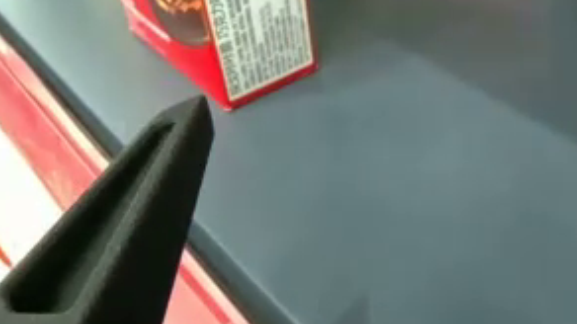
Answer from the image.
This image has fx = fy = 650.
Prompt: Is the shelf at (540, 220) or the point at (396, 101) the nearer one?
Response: Closer: the shelf at (540, 220)

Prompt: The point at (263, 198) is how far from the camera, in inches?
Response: Close to 10.5 inches.

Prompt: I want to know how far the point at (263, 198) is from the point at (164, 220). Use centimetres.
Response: Around 15.9 centimetres.

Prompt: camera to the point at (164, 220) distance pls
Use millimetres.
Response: It's roughly 107 millimetres from the lens.

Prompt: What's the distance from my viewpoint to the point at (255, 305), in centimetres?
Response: Estimated at 23.4 centimetres.

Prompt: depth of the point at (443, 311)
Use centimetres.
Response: Roughly 21.7 centimetres.

